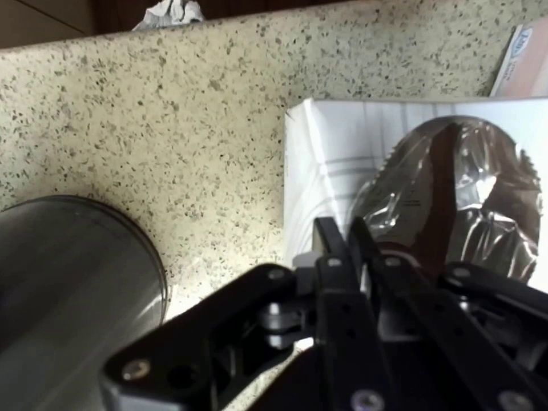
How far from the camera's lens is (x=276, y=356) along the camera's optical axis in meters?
0.122

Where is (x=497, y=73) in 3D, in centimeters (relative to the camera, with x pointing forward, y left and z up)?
(31.3, -16.5, 9.8)

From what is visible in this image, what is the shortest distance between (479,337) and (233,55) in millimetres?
266

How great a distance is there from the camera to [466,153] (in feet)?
0.536

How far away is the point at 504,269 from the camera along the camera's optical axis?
16.7 centimetres

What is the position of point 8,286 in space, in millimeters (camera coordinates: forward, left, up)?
(200, 128, -39)

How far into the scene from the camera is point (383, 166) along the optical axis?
163 mm

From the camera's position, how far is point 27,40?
2.487 ft

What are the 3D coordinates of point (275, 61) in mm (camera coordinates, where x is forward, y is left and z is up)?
(307, -1, 106)

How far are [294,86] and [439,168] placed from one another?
0.562 feet

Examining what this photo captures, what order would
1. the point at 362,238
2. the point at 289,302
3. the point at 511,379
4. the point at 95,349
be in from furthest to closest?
1. the point at 95,349
2. the point at 362,238
3. the point at 289,302
4. the point at 511,379

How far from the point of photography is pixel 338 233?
15.6 centimetres

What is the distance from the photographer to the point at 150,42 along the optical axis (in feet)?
0.991

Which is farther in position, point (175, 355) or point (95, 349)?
point (95, 349)

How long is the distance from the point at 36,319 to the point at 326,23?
0.261 m

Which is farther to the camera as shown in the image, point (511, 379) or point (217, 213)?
point (217, 213)

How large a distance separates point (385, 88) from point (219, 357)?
265mm

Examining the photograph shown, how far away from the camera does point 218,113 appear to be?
313 mm

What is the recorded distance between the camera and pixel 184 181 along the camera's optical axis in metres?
0.322

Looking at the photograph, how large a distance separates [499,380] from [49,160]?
328mm

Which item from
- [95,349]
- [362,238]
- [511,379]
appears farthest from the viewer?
[95,349]

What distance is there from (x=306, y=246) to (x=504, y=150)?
0.087 m

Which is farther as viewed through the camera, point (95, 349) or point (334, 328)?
point (95, 349)
